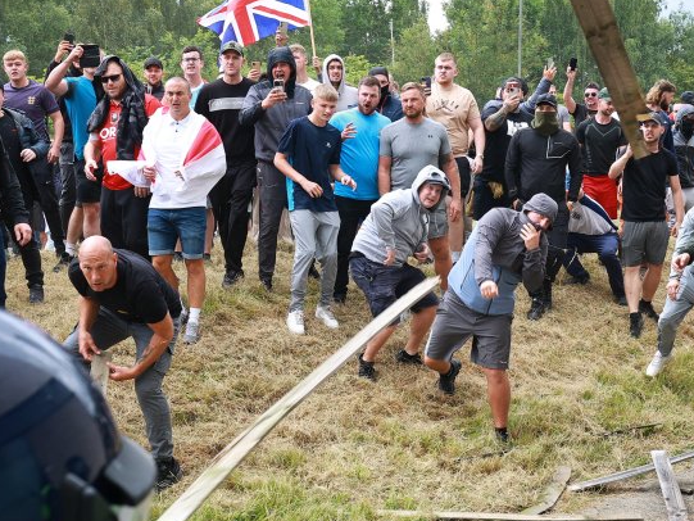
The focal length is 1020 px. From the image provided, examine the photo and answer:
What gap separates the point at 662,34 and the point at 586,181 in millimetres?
58308

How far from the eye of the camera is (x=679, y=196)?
378 inches

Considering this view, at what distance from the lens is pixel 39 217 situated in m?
10.7

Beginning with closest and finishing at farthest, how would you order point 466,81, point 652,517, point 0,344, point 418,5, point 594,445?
point 0,344 → point 652,517 → point 594,445 → point 466,81 → point 418,5

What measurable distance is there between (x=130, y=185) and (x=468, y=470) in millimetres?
3556

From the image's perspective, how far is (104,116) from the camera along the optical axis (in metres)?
8.40

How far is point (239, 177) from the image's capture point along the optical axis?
9118 mm

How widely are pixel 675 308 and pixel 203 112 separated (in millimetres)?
4434

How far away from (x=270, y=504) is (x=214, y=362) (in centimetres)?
242

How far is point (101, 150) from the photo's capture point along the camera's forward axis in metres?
8.42

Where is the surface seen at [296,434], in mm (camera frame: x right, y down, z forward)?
(-342, 1198, 7015)

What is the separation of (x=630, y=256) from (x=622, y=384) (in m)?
1.64

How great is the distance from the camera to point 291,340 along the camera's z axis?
851cm

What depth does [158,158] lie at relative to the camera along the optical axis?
7.87 m

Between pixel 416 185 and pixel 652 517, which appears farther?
pixel 416 185

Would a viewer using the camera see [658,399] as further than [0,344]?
Yes

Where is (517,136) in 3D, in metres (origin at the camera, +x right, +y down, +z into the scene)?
(1.63, -1.18, 9.65)

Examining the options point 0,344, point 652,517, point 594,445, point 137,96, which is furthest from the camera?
point 137,96

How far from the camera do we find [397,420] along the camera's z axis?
24.3ft

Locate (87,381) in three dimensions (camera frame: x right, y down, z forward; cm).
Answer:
(-30, 14, 119)

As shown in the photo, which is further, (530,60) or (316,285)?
(530,60)

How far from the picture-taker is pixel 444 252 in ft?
28.4

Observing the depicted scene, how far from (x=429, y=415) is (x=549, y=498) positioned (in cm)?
166
